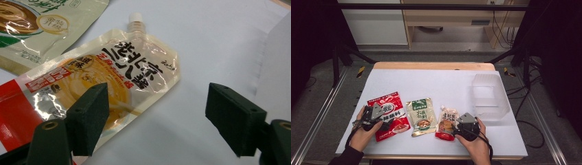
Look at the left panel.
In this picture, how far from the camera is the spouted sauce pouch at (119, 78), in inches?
5.3 in
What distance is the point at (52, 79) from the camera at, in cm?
12.1 cm
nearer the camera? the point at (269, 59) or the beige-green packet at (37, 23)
the beige-green packet at (37, 23)
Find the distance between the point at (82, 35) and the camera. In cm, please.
16.5 cm
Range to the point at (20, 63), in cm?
13.0 cm
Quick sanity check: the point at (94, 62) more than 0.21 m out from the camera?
no
